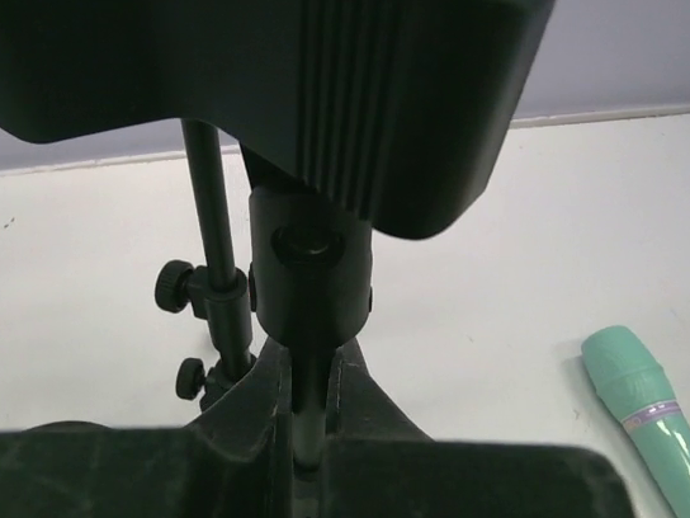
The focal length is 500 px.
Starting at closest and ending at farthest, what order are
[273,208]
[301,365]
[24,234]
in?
[273,208] < [301,365] < [24,234]

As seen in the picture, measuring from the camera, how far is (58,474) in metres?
0.031

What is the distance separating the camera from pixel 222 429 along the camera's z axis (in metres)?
0.077

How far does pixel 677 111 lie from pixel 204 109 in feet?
2.559

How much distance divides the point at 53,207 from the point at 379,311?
12.21 inches

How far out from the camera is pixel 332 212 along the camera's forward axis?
0.088 m

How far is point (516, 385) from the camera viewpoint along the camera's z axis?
1.189 ft

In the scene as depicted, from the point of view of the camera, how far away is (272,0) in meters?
0.057

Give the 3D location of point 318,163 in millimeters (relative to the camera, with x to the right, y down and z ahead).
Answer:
(-3, -13, 66)

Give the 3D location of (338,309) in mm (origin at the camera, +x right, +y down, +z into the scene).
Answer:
(-1, 11, 104)

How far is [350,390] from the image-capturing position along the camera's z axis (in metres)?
0.097

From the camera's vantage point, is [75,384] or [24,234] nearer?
[75,384]

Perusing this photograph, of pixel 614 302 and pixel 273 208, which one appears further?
pixel 614 302

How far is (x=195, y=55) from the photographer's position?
6.9 cm

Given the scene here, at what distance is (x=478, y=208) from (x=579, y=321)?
0.147 m

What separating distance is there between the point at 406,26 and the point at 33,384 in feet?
1.221

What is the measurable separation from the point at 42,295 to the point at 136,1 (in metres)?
0.383

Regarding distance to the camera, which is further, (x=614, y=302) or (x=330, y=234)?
(x=614, y=302)

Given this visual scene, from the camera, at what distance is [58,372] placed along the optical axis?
13.29 inches

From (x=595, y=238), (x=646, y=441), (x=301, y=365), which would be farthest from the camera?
(x=595, y=238)

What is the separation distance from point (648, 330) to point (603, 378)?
100 mm

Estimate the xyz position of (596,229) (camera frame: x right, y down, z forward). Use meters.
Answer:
(0.248, -0.029, 0.490)

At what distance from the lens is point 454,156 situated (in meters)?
0.057
